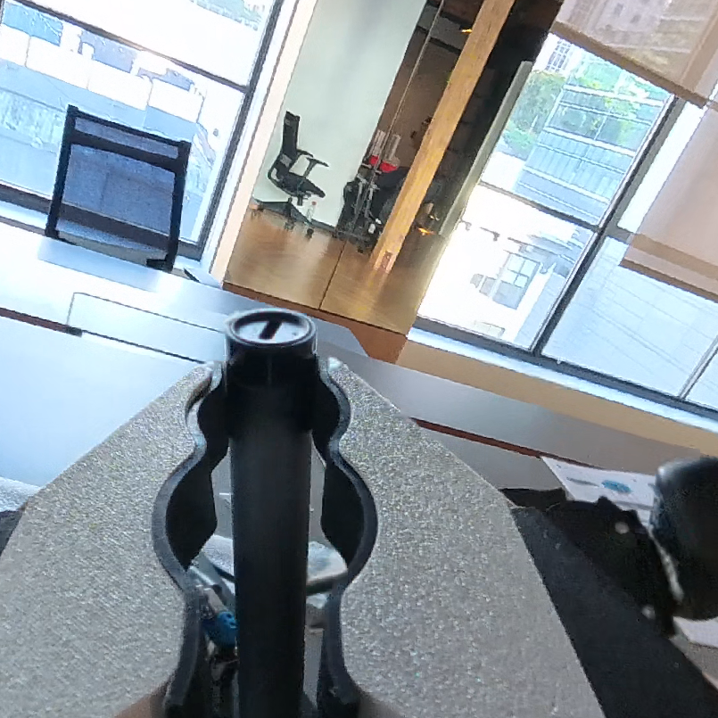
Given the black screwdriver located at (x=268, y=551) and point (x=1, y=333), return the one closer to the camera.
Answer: the black screwdriver located at (x=268, y=551)
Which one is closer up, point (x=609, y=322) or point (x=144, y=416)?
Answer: point (x=144, y=416)
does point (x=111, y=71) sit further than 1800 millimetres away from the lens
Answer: yep
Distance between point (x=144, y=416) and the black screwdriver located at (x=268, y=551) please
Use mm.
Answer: 46 millimetres
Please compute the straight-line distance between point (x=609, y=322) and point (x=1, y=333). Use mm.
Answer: 4499 millimetres
